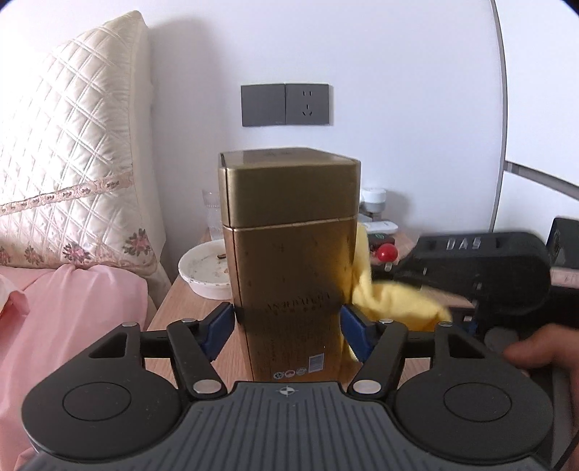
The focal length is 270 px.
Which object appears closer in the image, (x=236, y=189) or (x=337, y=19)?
(x=236, y=189)

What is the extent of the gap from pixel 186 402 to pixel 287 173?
88 millimetres

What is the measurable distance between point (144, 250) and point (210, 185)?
21.2 centimetres

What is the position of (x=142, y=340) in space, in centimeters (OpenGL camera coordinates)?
(-5.2, -3.5, -8.1)

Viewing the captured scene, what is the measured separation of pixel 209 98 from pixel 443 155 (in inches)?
22.16

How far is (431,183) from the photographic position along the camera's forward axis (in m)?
0.60

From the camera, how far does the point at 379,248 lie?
0.42 metres

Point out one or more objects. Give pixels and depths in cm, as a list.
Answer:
- upright gold tin (289, 261): 12.0 cm

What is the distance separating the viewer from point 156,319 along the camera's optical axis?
27.9 centimetres

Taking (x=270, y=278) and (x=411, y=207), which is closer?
(x=270, y=278)

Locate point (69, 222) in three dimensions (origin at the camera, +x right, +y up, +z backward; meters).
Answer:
(-0.429, 0.035, -0.403)

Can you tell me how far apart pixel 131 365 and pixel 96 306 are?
1.231ft

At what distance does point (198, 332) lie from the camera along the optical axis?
9.9 cm

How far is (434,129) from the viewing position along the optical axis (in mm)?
546

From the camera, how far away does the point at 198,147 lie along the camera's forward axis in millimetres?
556

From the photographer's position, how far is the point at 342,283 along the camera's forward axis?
131 mm

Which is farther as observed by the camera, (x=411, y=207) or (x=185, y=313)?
(x=411, y=207)

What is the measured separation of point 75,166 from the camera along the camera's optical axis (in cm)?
36.5
